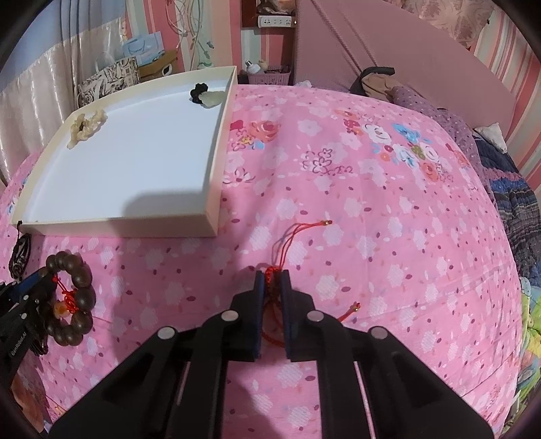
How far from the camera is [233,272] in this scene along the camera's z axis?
134mm

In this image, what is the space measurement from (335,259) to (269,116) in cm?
16.8

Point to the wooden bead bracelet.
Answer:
(83, 298)

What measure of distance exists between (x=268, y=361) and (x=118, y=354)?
11.2 cm

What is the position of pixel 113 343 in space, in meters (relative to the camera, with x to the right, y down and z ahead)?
(-0.117, 0.091, 0.101)

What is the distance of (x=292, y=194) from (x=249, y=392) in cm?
14.3

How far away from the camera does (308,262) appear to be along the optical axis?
5.28 inches

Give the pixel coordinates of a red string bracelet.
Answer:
(297, 231)

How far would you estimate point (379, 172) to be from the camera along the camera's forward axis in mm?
170

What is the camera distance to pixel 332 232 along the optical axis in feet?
0.471

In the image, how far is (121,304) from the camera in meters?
0.117

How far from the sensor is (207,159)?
0.595ft

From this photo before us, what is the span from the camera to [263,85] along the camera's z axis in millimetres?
256

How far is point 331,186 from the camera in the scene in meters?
0.161

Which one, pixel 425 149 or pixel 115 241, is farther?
pixel 425 149

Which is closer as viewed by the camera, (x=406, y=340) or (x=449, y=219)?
(x=406, y=340)

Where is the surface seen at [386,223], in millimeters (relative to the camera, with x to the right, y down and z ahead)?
(91, 1, 146)

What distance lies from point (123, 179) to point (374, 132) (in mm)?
276

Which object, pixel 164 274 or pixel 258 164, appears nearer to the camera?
pixel 164 274
